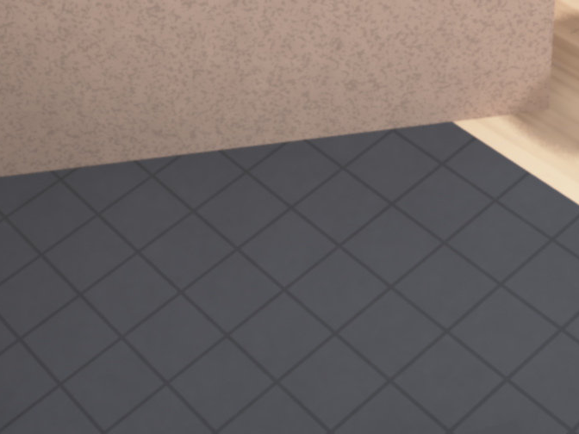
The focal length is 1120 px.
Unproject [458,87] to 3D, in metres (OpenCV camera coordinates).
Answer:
(0.062, -0.047, 0.407)

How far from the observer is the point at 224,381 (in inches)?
14.25

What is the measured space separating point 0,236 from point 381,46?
0.156m

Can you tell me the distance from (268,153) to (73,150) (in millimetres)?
74

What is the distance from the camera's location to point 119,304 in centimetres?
38.7

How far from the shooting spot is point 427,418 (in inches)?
13.53

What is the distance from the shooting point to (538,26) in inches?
15.20

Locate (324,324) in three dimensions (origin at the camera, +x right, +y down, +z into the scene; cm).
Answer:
(1.2, 3.6, 37.1)

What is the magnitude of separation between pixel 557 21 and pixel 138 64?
0.171m

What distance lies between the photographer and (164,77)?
0.398 metres

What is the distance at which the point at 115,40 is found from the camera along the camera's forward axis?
0.383 metres

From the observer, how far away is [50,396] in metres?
0.367

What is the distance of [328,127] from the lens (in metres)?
0.421

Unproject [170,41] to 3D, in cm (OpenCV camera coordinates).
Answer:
(-4.1, -6.0, 38.5)

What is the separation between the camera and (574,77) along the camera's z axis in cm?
42.7

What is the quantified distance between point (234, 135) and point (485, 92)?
94mm
